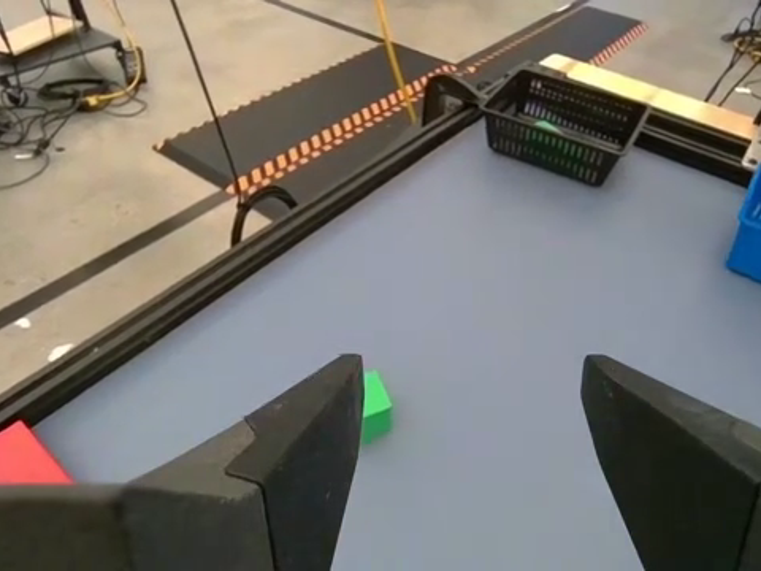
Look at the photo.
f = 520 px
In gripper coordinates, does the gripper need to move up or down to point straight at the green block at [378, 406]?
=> down
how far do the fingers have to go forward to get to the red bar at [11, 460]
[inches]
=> 5.2 in
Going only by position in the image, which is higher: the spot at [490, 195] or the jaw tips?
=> the spot at [490, 195]
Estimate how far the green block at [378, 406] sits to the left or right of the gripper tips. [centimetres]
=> left 3.9 cm
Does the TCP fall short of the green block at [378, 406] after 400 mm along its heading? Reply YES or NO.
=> NO
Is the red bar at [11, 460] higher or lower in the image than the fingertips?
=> lower
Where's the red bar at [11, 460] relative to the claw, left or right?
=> left
